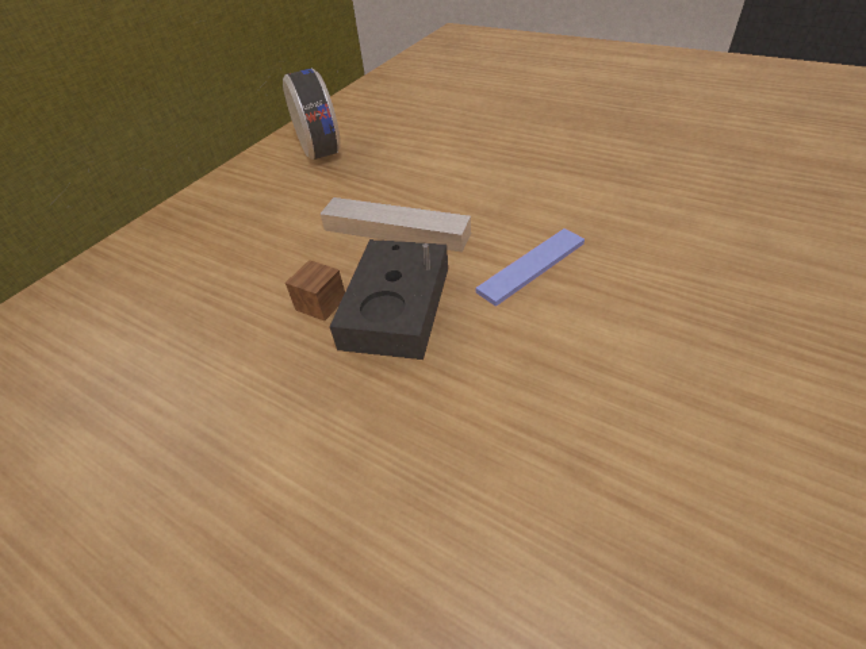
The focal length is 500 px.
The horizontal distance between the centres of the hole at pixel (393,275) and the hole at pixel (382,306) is 3.2 centimetres.
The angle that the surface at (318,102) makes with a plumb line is 37 deg.
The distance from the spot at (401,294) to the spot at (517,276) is 9.5 centimetres.
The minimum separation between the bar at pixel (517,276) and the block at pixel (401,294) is 2.6 centimetres.
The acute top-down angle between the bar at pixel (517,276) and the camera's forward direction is 54 deg.
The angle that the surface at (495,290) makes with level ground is 1 deg.
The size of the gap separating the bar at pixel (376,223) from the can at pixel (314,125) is 8.6 centimetres.
